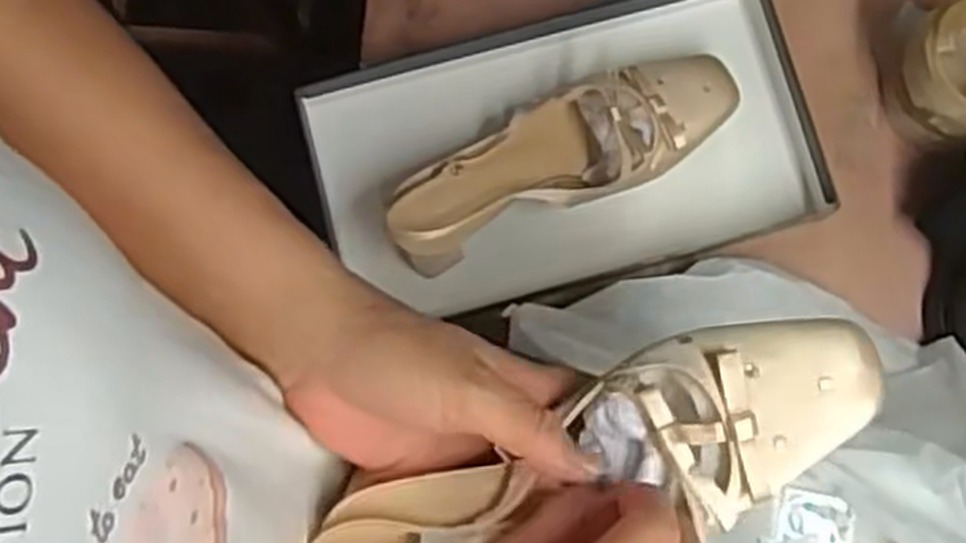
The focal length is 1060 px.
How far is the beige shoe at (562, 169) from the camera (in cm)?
63.6
